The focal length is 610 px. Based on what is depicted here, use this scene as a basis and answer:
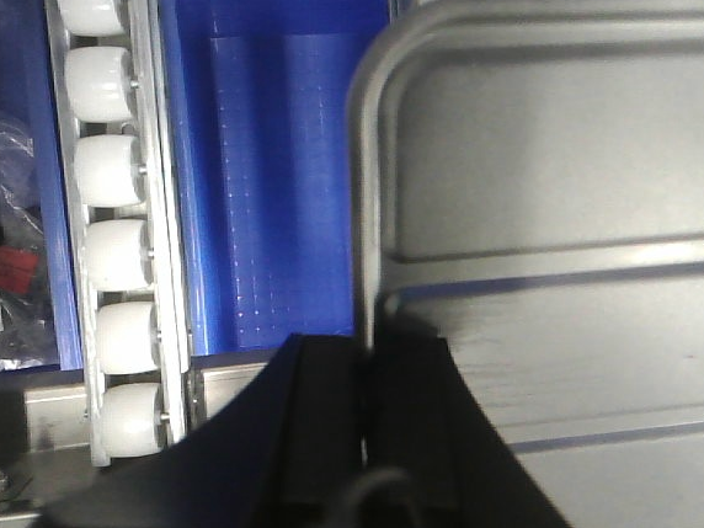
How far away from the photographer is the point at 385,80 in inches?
4.13

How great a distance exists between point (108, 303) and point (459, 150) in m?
0.189

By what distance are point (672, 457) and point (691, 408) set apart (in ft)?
0.043

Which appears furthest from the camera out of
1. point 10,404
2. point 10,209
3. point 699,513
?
point 10,209

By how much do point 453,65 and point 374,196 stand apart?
27 millimetres

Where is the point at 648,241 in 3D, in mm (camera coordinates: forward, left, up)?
(125, -61, 5)

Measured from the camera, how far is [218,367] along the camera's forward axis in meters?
0.280

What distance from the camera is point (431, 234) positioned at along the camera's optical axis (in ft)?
0.381

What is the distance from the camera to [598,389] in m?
0.137

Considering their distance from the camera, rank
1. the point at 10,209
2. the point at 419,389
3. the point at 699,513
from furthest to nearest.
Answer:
the point at 10,209
the point at 699,513
the point at 419,389

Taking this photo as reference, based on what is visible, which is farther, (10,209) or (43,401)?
(10,209)

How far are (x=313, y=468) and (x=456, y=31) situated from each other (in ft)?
0.240

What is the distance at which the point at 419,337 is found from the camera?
0.376 ft

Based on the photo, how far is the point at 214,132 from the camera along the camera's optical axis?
2.238ft

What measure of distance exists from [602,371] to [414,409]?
66 millimetres

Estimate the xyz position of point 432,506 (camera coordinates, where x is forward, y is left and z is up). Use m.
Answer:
(0.069, -0.009, -0.028)

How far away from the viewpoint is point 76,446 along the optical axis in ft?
0.930

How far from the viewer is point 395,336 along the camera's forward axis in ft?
0.378

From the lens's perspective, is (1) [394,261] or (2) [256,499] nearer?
(2) [256,499]

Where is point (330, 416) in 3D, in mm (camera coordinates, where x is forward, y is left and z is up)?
(89, 3, -22)

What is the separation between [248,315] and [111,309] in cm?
50.2

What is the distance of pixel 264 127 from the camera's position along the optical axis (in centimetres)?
73.9

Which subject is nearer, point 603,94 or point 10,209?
point 603,94
